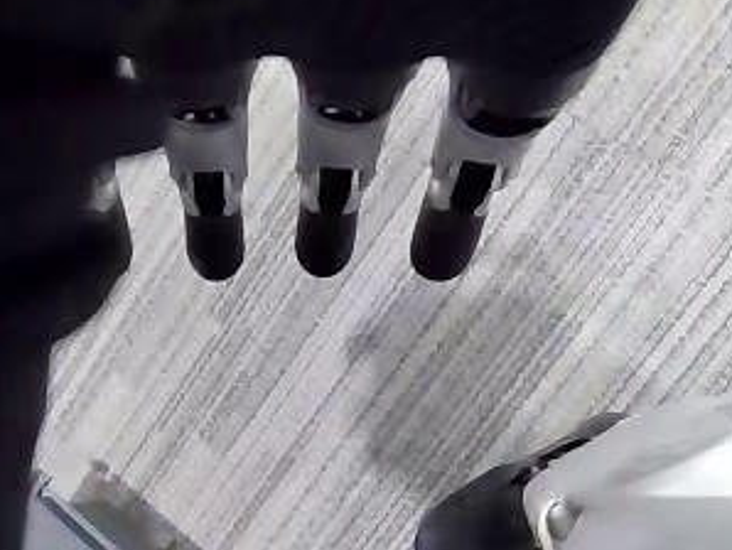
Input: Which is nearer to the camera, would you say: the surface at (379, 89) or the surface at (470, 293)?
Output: the surface at (379, 89)
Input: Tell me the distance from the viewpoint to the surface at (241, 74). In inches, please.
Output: 5.0 inches
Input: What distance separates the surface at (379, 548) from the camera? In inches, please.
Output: 23.9 inches
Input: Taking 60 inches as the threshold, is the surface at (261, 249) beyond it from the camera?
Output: no
